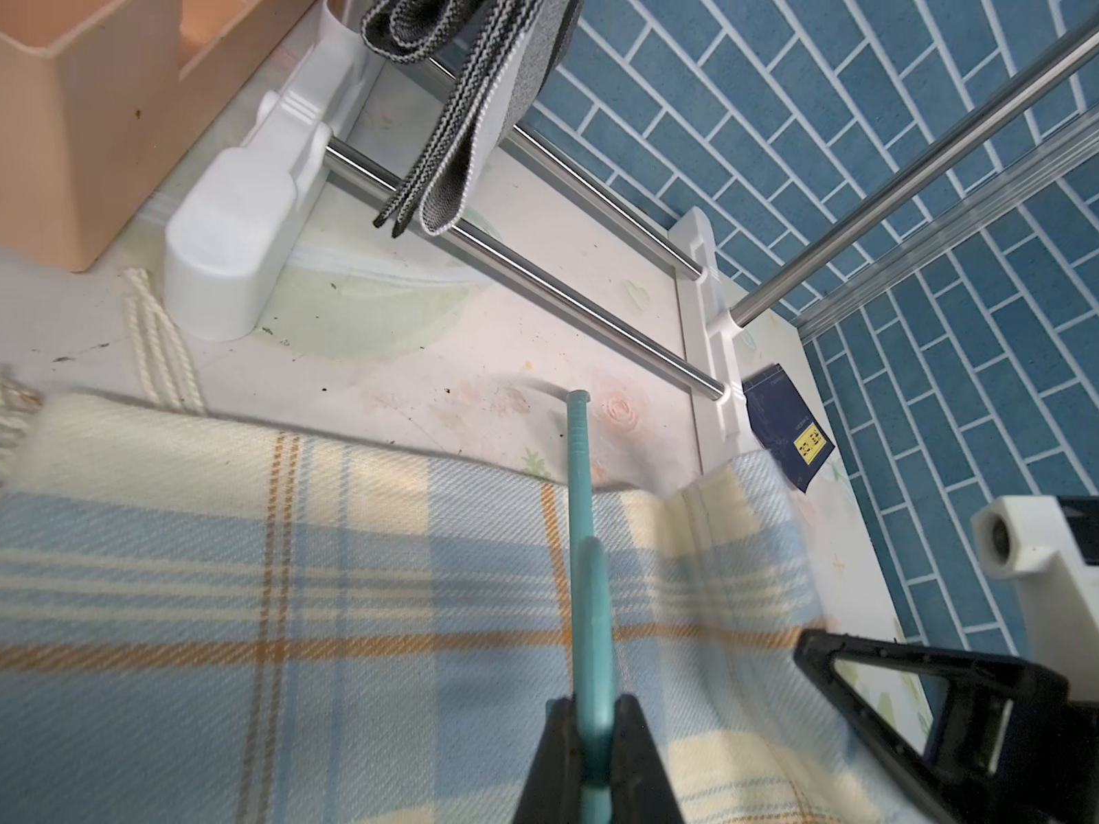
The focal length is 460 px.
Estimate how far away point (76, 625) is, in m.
0.139
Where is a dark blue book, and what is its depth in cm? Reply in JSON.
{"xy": [786, 430], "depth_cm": 55.2}
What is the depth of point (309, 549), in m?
0.185
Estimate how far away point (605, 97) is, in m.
0.496
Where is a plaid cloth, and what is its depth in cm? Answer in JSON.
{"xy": [260, 625], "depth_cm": 16.7}
